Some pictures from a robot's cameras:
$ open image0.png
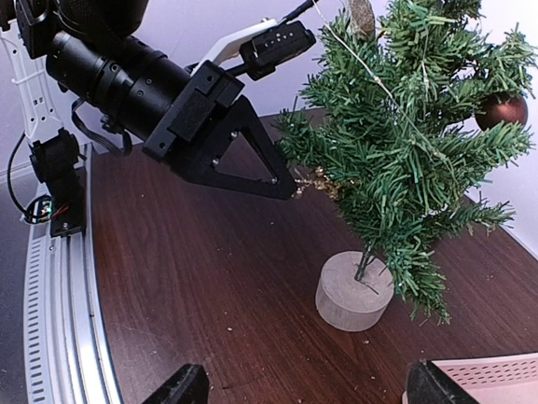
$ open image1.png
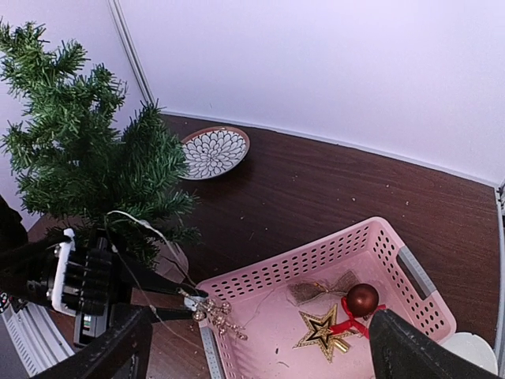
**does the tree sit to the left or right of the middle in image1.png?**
left

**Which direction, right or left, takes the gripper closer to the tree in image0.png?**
right

